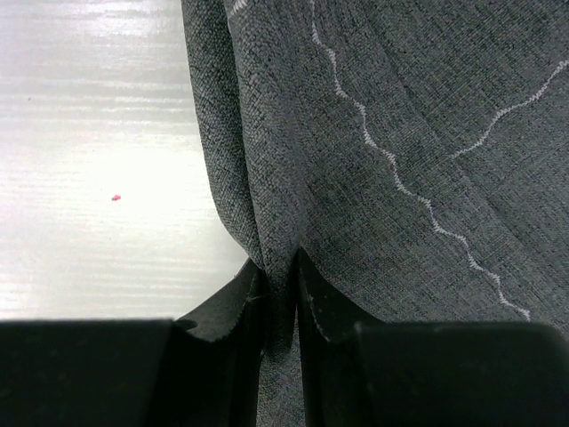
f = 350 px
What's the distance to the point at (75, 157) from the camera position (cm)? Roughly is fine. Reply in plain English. About 14 centimeters from the camera.
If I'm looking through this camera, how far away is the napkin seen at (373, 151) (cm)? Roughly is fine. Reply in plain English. Close to 13 centimeters.
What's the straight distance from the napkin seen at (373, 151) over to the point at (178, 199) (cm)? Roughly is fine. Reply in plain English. Just about 8 centimeters.
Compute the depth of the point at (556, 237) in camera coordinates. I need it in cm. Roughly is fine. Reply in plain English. Roughly 15 centimeters from the viewpoint.
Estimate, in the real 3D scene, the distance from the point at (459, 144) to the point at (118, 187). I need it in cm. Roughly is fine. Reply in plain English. Just about 14 centimeters.
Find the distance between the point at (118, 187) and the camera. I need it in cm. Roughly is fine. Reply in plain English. Roughly 14 centimeters from the viewpoint.
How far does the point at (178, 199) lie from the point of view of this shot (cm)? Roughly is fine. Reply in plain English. Estimated at 14 centimeters.
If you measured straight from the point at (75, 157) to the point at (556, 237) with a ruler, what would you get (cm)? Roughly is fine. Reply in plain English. My estimate is 20 centimeters.
